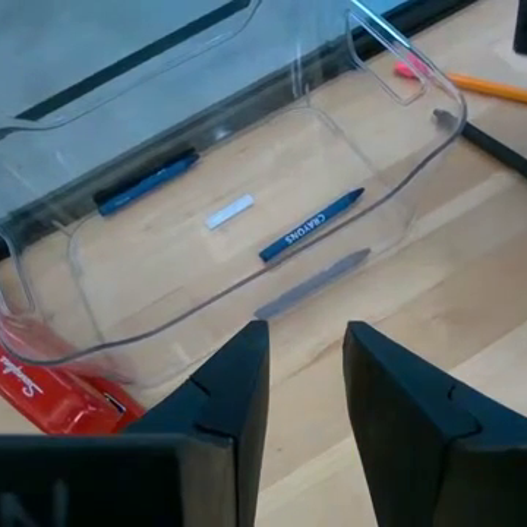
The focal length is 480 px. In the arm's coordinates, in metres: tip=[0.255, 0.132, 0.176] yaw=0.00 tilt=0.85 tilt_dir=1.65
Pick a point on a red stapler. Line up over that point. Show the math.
Red stapler: at (9, 372)
Going straight down, the gripper lands at: (310, 456)
Error right in the picture ≈ -0.161 m
Error up in the picture ≈ 0.038 m
Picture right, in the arm's axes = (cos(yaw), sin(yaw)) = (cos(0.00), sin(0.00)) = (1.000, 0.000)
Picture up, in the arm's axes = (-sin(yaw), cos(yaw)) = (0.000, 1.000)
Move = error right * picture right + error up * picture up = -0.161 * (1.000, 0.000) + 0.038 * (0.000, 1.000) = (-0.161, 0.038) m
Target = tip + move = (0.255, 0.132) + (-0.161, 0.038) = (0.094, 0.170) m
Length of the move = sqrt((-0.161)^2 + 0.038^2) = 0.165 m
Lined up already (within 0.02 m)? 0.165 >= 0.02, so no
